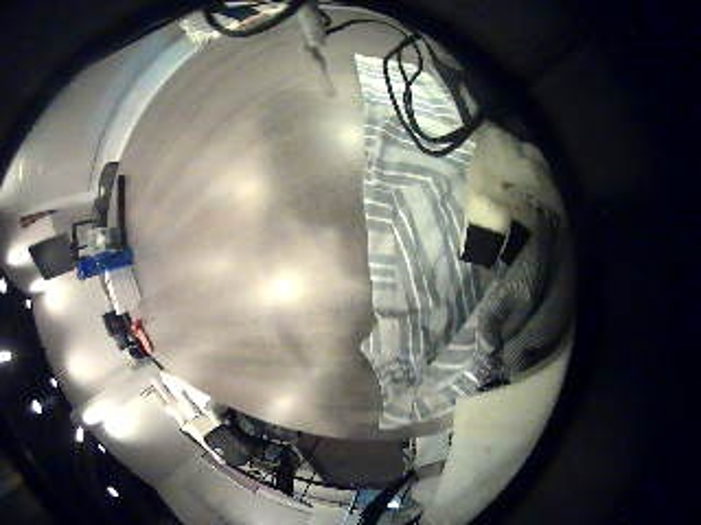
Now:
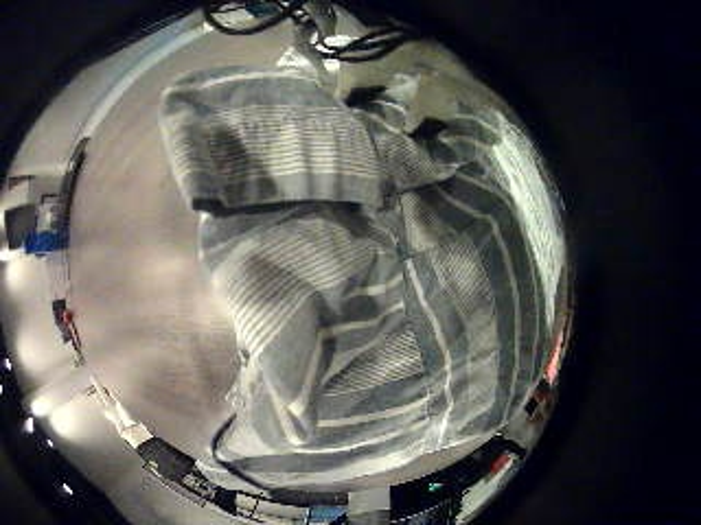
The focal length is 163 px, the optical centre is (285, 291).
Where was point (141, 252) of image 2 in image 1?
[281, 257]
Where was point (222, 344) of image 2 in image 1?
[360, 310]
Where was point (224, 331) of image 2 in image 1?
[363, 301]
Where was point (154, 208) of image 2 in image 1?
[292, 224]
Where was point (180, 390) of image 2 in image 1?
[310, 356]
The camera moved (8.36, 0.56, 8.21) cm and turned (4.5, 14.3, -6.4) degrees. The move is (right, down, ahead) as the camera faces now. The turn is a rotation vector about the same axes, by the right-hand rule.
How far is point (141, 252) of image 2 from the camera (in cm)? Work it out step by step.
Same point in image 1: (281, 257)
Lens distortion: too large to triangulate
Depth by eye ≈ 12.1 cm
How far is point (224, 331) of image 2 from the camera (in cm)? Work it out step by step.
Same point in image 1: (363, 301)
Lens distortion: small
Without the rotation = (363, 301) rotated by (-4.5, -14.3, 6.4) degrees = (316, 319)
Disparity in x = 316 - 224 = 92 px
Pixels from centre = 316 - 285 = 31 px
Depth = (focal length * move right - pixels from centre * move ahead) / disparity = (163 * 8.36 - 31 * 8.21) / 92 = (1362.68 - 254.51) / 92 = 1108.17 / 92 = 12.0 cm
